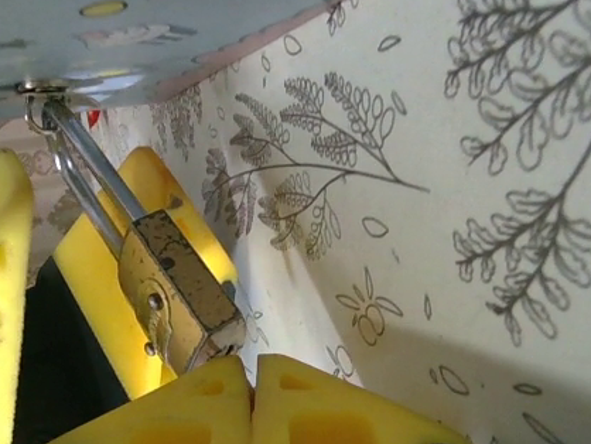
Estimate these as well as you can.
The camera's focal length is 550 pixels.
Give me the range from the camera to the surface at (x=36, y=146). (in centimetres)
65.5 cm
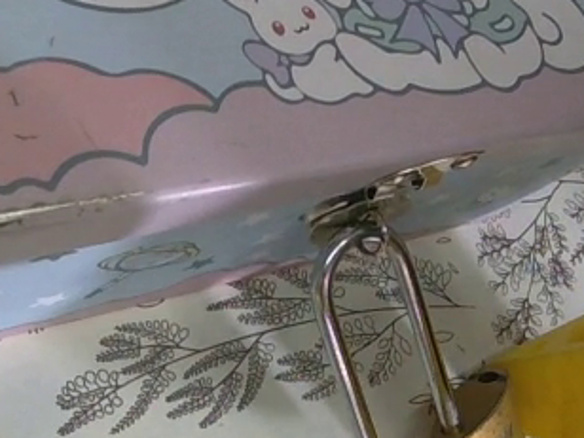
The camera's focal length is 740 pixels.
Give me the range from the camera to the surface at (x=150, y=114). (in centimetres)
9.2 cm
